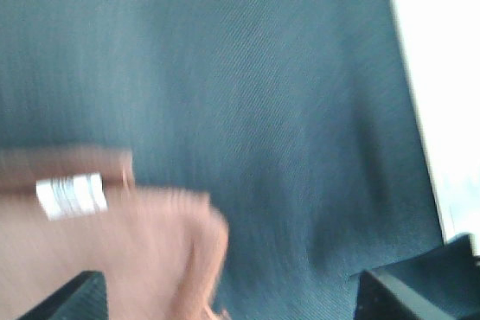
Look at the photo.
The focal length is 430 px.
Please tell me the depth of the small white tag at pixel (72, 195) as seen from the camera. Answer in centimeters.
I'd estimate 20.7 cm.
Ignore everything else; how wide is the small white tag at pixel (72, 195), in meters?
Just about 0.018 m.
